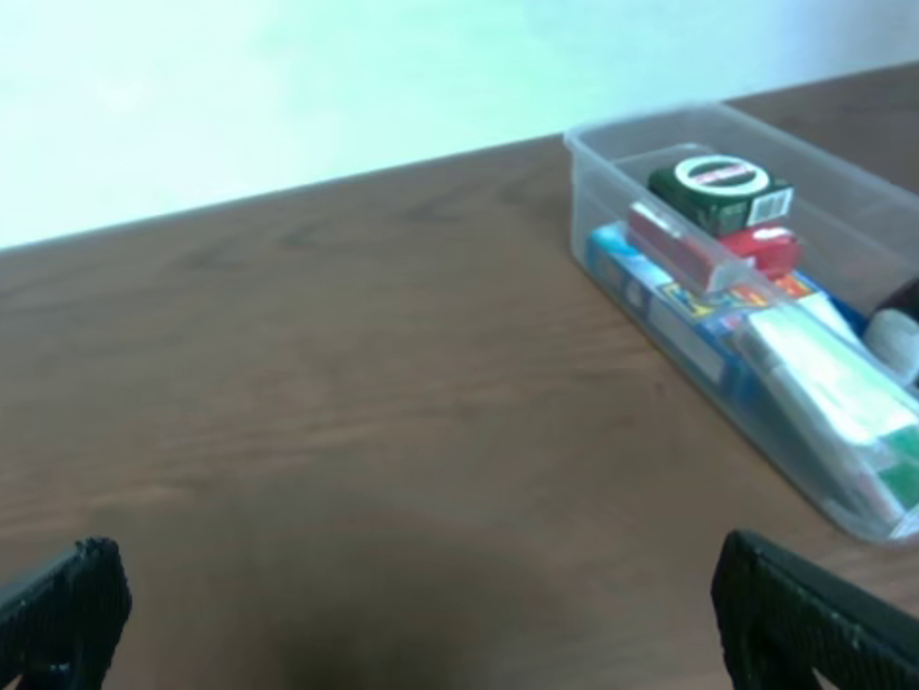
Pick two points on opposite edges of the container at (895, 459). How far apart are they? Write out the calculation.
Real size ≈ 15.7 cm
Opposite edges: (707, 394), (910, 193)
Size in pixels = √((910 - 707)² + (394 - 193)²) = 286 px
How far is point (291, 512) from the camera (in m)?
0.35
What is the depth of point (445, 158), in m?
0.66
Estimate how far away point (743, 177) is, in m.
0.39
